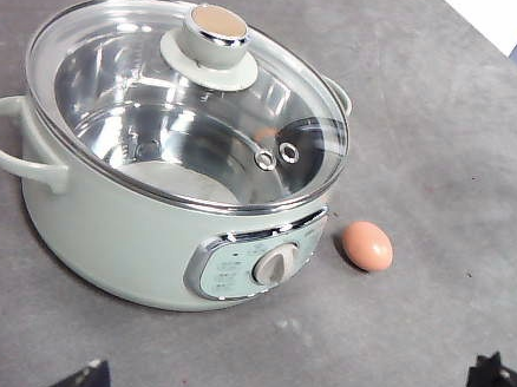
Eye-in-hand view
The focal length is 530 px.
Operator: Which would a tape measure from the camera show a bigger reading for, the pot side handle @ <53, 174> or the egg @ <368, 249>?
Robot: the egg
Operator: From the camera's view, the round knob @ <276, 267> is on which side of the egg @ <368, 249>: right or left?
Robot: left
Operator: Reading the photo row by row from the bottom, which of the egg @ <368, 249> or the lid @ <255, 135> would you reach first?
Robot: the egg
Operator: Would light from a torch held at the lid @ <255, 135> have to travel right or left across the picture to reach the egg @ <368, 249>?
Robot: right
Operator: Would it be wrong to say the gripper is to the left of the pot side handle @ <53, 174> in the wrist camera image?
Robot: yes
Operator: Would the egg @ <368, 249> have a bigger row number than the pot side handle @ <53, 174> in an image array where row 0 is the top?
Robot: yes
